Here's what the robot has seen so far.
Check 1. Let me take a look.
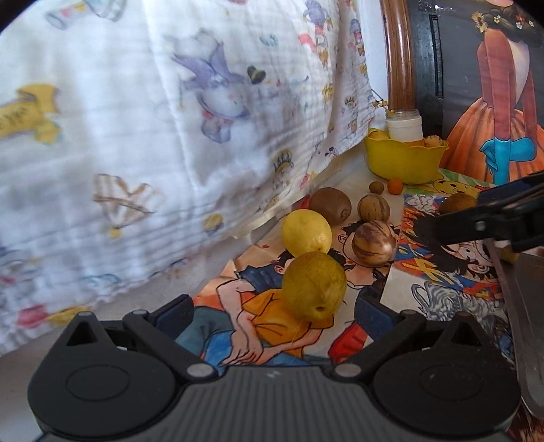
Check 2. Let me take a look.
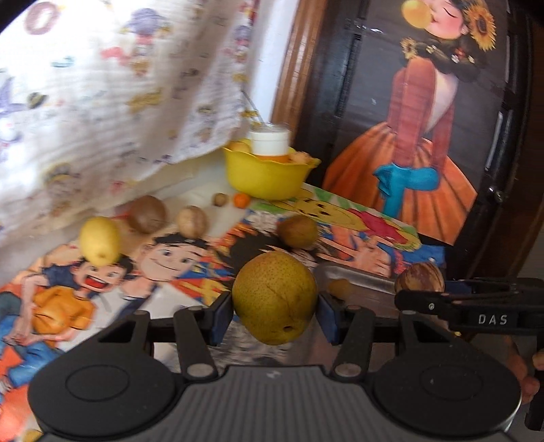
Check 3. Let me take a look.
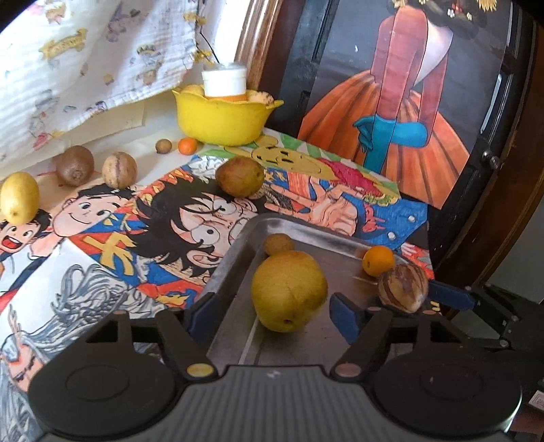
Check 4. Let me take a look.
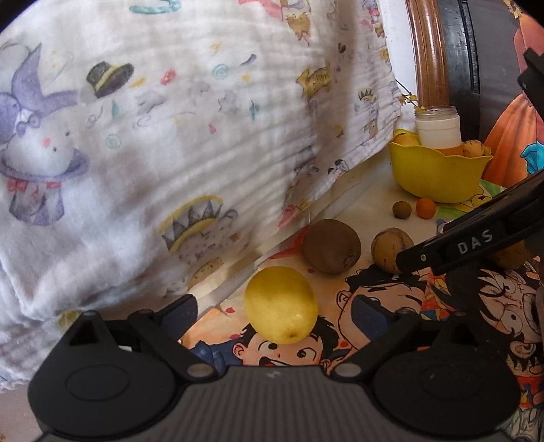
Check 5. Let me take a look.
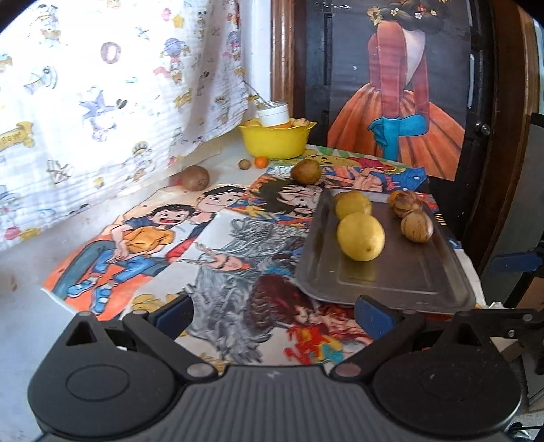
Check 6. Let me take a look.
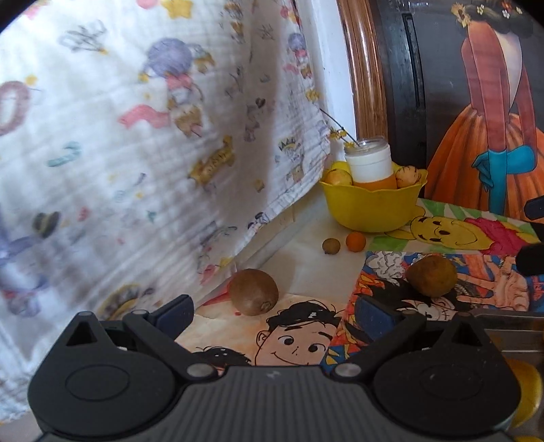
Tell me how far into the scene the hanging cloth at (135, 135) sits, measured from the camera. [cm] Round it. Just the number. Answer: 14
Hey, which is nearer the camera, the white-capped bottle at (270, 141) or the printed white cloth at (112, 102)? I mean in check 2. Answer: printed white cloth
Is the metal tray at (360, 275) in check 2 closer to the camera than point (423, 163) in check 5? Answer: Yes.
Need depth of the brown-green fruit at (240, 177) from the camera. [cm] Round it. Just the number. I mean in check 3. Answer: 29
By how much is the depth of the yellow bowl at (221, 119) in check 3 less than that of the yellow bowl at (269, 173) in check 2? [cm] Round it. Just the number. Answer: 9
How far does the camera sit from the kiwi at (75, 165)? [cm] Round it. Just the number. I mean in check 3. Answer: 23
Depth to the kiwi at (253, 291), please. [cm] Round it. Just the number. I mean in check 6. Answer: 28
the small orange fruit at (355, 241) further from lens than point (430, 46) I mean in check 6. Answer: No.
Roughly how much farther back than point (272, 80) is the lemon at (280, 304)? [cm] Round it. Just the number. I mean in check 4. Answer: 5
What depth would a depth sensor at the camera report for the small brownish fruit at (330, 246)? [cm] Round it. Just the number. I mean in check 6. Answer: 39
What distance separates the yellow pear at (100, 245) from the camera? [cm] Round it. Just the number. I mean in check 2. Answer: 23
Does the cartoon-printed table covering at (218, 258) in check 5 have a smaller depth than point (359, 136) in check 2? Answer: Yes.
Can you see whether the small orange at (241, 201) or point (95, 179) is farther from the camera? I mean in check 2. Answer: small orange at (241, 201)
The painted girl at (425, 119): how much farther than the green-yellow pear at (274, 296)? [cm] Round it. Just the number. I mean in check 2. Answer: 57
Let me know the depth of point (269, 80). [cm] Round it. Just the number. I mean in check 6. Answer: 31
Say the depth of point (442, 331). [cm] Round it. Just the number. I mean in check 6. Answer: 8
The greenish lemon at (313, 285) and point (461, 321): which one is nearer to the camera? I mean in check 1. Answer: point (461, 321)
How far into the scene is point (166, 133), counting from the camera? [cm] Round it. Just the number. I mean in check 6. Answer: 16
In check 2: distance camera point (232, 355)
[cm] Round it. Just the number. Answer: 20
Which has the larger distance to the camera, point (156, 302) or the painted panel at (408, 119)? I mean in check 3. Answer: painted panel at (408, 119)
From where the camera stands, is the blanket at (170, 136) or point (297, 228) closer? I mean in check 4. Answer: blanket at (170, 136)
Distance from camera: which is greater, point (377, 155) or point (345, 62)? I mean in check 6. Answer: point (345, 62)
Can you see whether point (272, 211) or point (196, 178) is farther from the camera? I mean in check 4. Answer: point (272, 211)
